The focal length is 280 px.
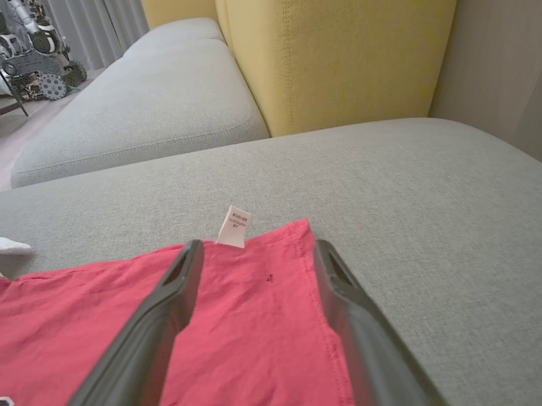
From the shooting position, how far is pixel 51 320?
7.38 inches

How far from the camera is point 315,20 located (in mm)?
442

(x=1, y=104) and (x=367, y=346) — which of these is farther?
(x=1, y=104)

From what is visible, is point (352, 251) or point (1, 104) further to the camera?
point (1, 104)

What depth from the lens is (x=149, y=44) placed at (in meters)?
1.46

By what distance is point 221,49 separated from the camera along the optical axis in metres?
1.15

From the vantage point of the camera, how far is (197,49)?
3.688ft

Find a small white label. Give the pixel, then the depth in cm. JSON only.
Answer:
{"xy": [235, 225], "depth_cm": 23.7}

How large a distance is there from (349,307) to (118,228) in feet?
0.86

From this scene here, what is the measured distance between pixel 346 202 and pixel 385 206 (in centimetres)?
3.5

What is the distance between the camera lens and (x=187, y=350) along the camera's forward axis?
0.17 metres

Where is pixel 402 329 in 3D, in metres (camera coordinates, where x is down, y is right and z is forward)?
(0.082, 0.085, 0.177)

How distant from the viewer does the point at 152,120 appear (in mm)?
587

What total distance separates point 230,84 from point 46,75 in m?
2.42

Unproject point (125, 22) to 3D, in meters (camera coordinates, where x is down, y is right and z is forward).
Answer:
(-1.909, -1.538, 2.946)

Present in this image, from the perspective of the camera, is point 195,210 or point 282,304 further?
point 195,210

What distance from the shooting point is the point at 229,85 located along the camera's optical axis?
0.74 meters

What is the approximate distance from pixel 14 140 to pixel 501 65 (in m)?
2.31
